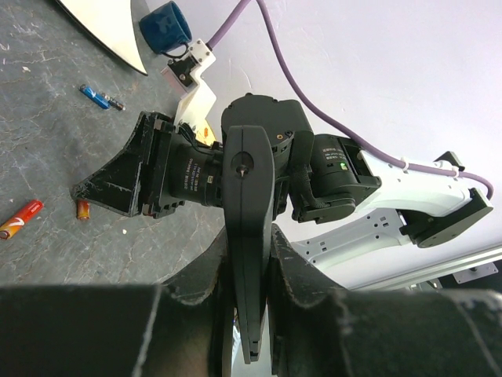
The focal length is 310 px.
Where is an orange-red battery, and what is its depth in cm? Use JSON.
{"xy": [23, 216], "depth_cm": 24.8}
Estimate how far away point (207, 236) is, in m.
0.608
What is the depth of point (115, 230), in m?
0.362
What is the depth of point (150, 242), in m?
0.420
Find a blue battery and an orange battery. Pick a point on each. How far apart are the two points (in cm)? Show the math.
Blue battery: pixel (86, 89), depth ≈ 39.3 cm
Orange battery: pixel (82, 206), depth ≈ 31.7 cm
Difference across the image ≈ 15.1 cm
Depth difference = 39.3 - 31.7 = 7.6 cm
Straight-line distance = √(difference across the image² + depth difference²) = √(15.1² + 7.6²) = 16.9 cm
